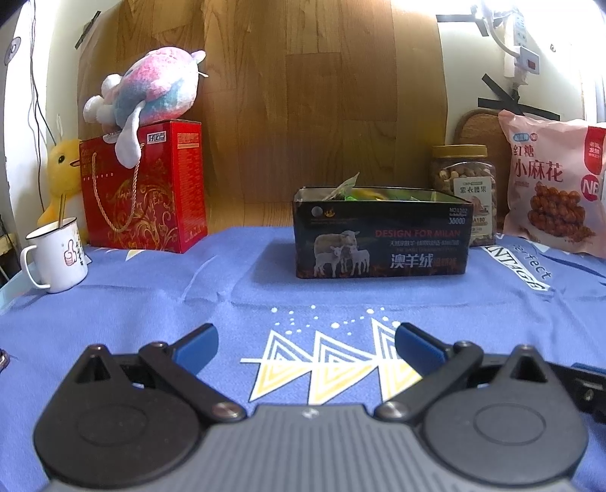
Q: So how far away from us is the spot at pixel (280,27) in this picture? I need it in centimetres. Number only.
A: 35.6
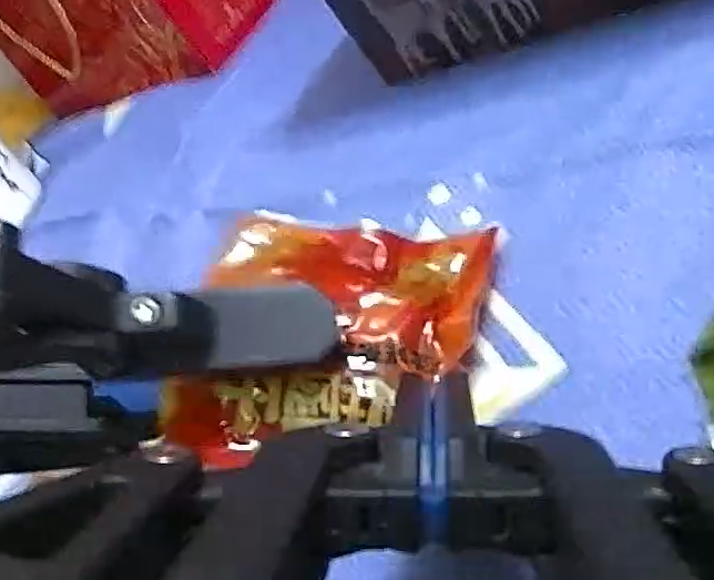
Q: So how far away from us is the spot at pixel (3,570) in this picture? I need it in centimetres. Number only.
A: 6.5
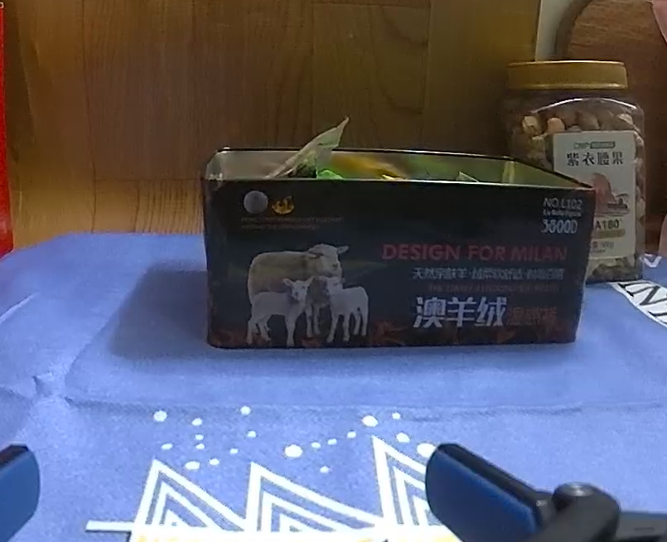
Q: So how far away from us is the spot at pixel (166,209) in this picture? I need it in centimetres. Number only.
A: 49.0
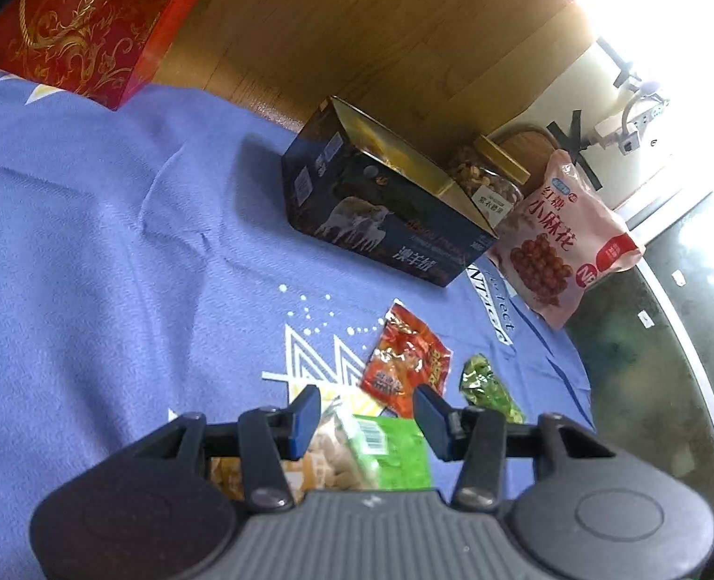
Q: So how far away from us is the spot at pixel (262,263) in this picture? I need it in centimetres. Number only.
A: 22.7
